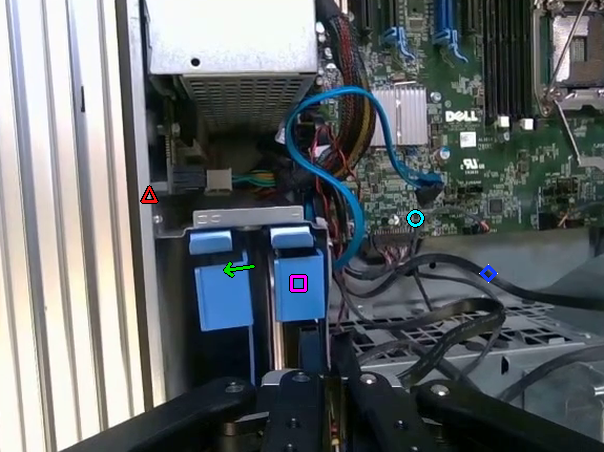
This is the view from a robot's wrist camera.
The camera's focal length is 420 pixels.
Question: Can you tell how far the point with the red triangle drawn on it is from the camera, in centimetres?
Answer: 15.1 centimetres.

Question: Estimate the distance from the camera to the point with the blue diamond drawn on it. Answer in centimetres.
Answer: 34.0 centimetres.

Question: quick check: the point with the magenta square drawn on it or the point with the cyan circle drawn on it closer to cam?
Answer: The point with the magenta square drawn on it.

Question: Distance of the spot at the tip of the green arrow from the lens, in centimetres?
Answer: 16.6 centimetres.

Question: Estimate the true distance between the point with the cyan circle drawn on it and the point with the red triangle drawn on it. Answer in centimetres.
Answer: 22.3 centimetres.

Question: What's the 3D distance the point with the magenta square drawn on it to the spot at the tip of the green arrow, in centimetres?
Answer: 3.0 centimetres.

